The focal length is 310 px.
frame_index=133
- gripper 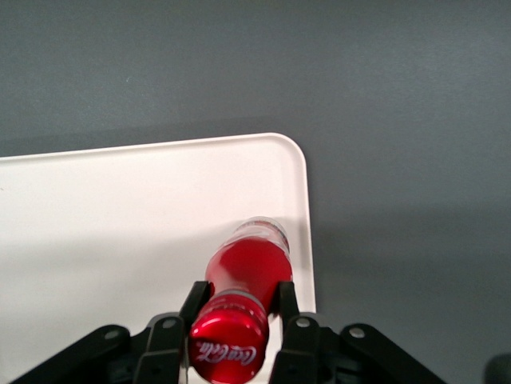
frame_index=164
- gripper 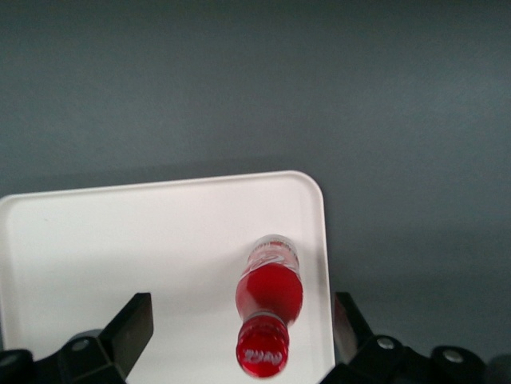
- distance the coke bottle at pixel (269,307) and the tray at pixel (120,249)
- roughly 0.224 meters
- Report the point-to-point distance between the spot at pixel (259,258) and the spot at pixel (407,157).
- roughly 0.195 meters
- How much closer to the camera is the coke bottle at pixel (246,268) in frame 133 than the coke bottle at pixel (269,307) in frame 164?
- 0.035 meters
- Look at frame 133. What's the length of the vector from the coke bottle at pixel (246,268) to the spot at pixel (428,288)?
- roughly 0.263 meters
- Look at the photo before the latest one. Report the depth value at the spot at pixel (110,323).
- roughly 0.337 meters
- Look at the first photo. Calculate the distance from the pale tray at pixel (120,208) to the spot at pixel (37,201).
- roughly 0.090 meters
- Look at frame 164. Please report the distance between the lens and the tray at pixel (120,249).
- roughly 0.348 meters
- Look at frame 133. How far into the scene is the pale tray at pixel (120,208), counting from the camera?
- roughly 0.322 meters
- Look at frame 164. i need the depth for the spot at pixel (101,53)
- roughly 0.340 meters
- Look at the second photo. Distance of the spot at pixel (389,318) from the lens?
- roughly 0.339 meters
